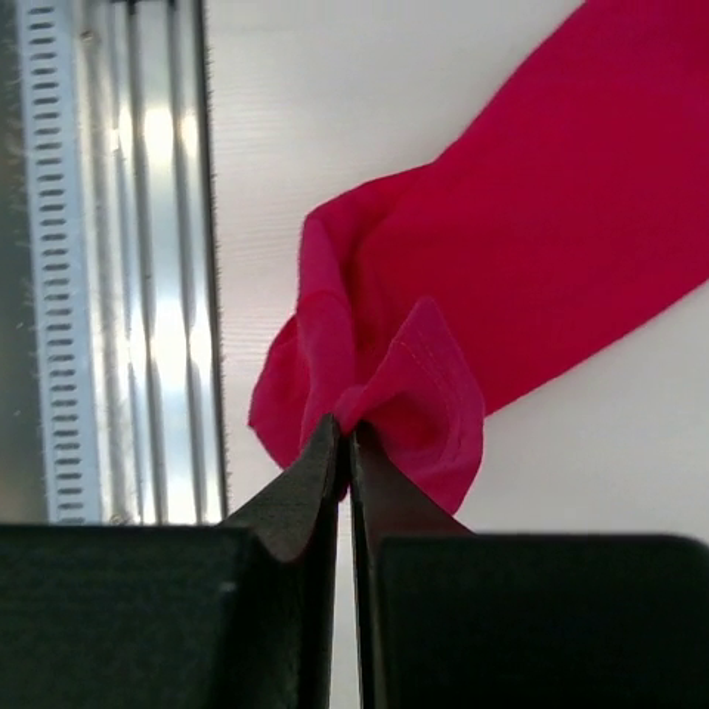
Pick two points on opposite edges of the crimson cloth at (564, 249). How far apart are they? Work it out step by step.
Actual span ~ 17.9 cm
Edges: (467, 130), (631, 330)
Apparent span = sqrt((631 - 467)**2 + (330 - 130)**2) = 259 px
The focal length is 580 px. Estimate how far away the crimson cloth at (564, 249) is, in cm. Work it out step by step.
Distance from the camera = focal length * actual span / apparent span = 580 * 17.9 / 259 = 40.1 cm
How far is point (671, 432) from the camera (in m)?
0.41
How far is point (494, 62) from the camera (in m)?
0.41
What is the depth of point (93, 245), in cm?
41.8
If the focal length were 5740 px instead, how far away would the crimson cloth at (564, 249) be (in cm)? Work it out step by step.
Distance from the camera = focal length * actual span / apparent span = 5740 * 17.9 / 259 = 396.7 cm
